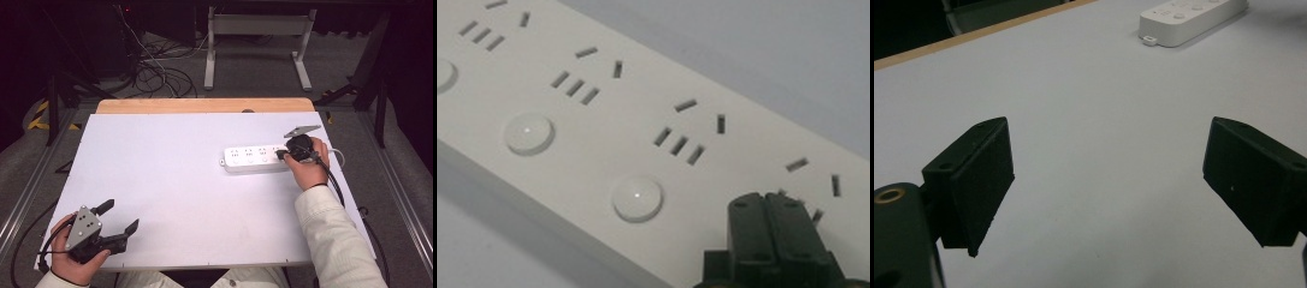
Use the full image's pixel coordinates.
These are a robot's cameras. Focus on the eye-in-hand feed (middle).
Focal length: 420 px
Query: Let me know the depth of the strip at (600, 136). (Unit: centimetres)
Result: Looks like 13.2 centimetres.
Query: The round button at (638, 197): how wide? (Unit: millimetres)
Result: The round button at (638, 197): about 14 millimetres.
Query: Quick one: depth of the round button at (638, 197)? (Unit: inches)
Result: 4.8 inches.
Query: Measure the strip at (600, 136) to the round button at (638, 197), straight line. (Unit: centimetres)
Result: ~2.6 centimetres
